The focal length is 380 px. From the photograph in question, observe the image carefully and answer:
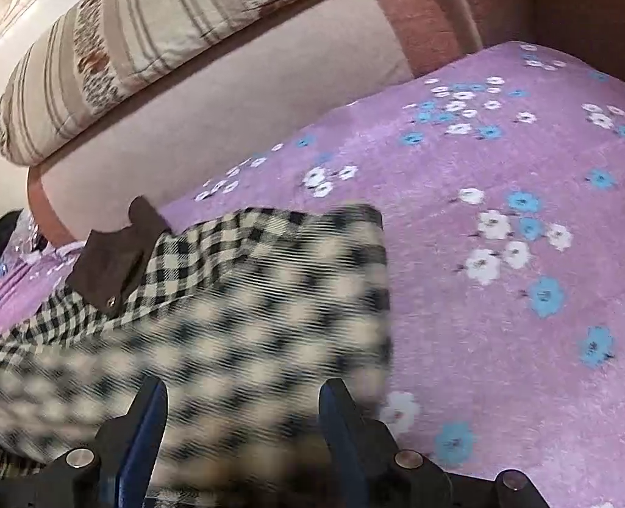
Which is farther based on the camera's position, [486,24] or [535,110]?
[486,24]

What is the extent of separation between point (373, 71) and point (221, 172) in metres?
0.274

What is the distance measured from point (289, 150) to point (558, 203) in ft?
1.080

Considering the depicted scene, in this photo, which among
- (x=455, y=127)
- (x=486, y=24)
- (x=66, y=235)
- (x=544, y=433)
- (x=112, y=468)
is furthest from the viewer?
(x=66, y=235)

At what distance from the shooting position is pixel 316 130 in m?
0.475

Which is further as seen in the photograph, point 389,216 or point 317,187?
point 317,187

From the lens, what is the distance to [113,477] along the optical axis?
0.203ft

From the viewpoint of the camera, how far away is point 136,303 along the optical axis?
1.125 ft

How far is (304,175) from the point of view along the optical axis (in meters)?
0.400

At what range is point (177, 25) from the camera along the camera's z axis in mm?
433

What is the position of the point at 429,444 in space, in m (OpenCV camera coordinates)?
(0.062, 0.092, 0.164)

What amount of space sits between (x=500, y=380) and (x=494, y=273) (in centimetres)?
7.2

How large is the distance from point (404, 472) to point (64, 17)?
0.836 meters

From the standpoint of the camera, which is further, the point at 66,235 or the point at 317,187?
the point at 66,235

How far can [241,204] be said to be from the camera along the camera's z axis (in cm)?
41.7

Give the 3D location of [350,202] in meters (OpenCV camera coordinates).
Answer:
(0.034, -0.046, 0.331)

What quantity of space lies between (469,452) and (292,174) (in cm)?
33.3

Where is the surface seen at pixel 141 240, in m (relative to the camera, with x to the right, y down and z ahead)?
(-0.191, -0.017, 0.391)

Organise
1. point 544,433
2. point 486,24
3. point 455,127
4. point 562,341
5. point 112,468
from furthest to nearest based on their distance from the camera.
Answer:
1. point 486,24
2. point 455,127
3. point 562,341
4. point 544,433
5. point 112,468

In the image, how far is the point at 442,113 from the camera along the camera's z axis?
37.5cm

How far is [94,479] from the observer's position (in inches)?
2.35

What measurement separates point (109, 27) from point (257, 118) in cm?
29.0

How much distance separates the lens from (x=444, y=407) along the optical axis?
175 mm
